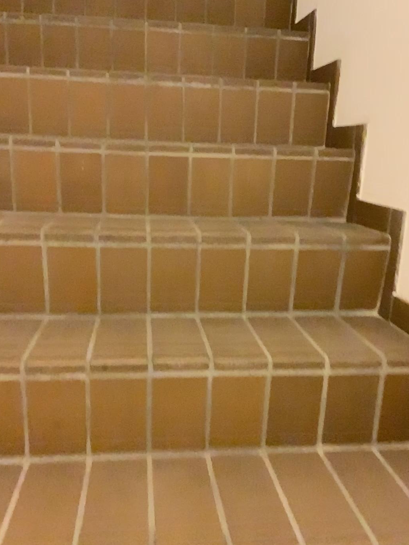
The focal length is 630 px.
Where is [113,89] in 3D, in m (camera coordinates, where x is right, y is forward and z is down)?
(-0.26, 1.87, -0.53)

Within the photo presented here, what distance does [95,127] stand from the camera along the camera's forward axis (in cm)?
174

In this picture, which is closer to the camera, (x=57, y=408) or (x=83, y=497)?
(x=83, y=497)

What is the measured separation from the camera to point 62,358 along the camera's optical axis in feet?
3.72

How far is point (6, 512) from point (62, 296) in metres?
0.50

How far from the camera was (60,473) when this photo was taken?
1.05 meters

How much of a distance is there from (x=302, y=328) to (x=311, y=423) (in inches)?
9.4

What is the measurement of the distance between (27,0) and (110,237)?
1.23 meters

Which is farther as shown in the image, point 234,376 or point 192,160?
point 192,160

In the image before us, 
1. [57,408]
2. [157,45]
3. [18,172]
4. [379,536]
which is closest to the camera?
[379,536]

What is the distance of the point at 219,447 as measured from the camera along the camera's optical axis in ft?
3.65

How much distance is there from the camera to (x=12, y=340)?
1210 mm

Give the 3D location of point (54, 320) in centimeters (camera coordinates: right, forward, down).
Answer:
(-31, 132, 10)

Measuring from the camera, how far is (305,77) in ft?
6.46

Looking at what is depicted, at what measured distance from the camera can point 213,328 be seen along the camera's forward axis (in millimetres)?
1310

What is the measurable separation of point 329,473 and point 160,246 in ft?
1.83

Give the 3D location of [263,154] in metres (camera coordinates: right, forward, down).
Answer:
(0.15, 1.58, -0.29)

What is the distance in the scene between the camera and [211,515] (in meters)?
0.97

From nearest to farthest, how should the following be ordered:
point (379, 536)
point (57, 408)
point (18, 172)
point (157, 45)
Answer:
point (379, 536)
point (57, 408)
point (18, 172)
point (157, 45)

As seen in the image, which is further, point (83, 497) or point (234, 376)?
point (234, 376)

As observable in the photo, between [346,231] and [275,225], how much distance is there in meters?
0.16

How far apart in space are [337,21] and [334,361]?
3.55ft

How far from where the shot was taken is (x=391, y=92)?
1405 millimetres
